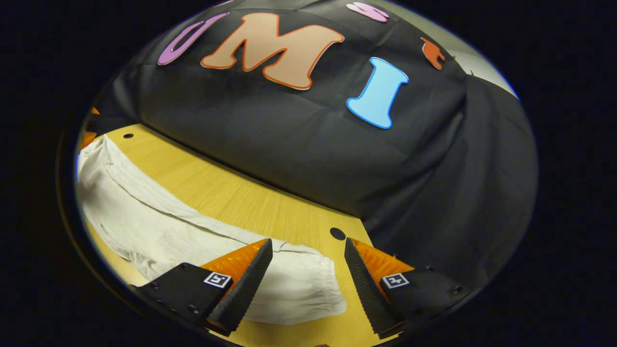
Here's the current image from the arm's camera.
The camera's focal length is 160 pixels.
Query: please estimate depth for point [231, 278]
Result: About 6.5 centimeters from the camera.
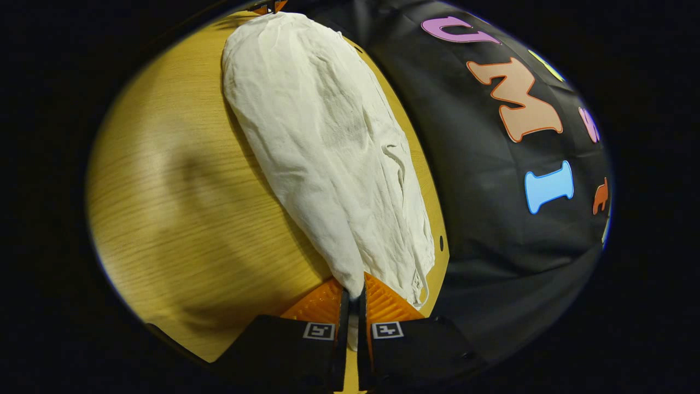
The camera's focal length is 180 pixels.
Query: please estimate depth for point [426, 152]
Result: About 58.1 centimeters from the camera.
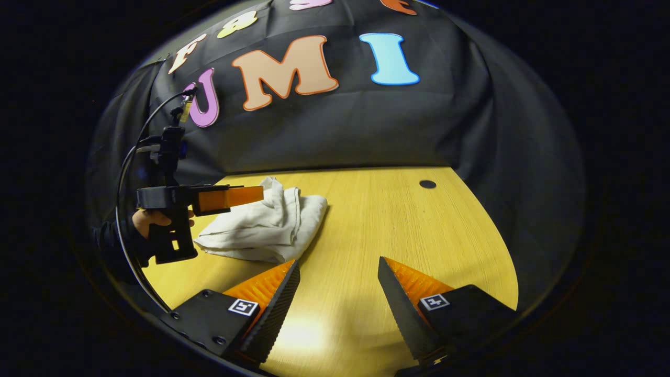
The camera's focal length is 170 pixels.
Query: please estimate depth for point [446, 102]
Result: About 36.6 centimeters from the camera.
